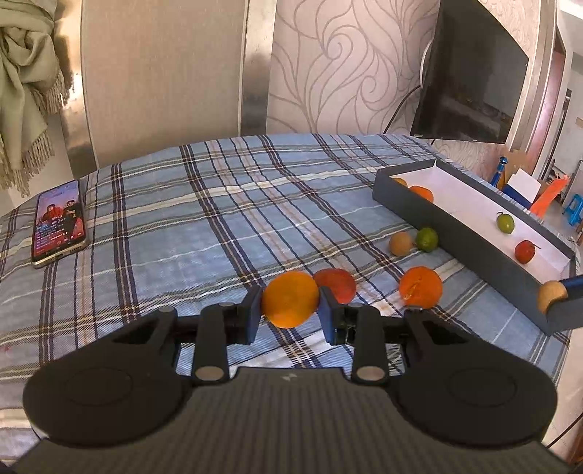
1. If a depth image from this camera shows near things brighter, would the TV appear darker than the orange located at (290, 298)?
yes
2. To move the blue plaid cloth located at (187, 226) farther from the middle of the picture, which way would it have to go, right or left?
left
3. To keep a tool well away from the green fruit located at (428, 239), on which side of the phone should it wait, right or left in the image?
left
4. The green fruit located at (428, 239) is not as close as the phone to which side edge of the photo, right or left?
left
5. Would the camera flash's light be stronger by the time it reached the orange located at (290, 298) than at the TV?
yes
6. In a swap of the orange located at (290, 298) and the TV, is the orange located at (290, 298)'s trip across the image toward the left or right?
right
